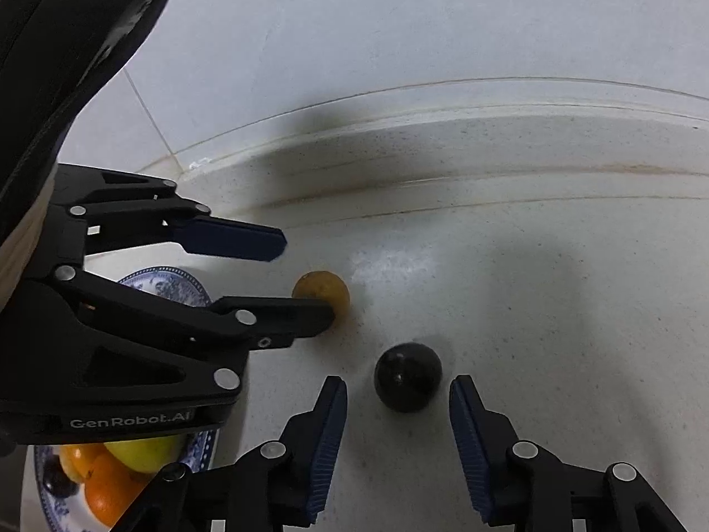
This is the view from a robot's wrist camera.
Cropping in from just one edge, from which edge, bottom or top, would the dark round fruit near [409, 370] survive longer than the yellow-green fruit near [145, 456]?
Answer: Bottom
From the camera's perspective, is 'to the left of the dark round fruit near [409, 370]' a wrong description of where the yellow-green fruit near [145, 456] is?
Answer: No
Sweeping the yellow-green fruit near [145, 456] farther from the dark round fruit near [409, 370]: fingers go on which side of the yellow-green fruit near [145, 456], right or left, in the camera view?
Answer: Right
